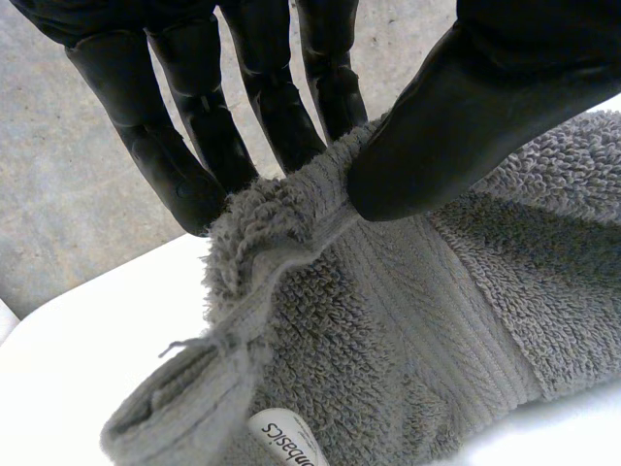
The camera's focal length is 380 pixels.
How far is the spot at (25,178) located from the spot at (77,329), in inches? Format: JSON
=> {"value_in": 9.2}
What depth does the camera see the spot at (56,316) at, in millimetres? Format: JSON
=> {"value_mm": 501}
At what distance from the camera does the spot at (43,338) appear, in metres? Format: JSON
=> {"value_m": 0.451}
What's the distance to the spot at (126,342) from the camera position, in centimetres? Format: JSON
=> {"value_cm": 36.7}
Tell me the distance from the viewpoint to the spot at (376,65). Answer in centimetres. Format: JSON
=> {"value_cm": 61.6}
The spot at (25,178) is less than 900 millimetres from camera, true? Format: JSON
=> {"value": true}
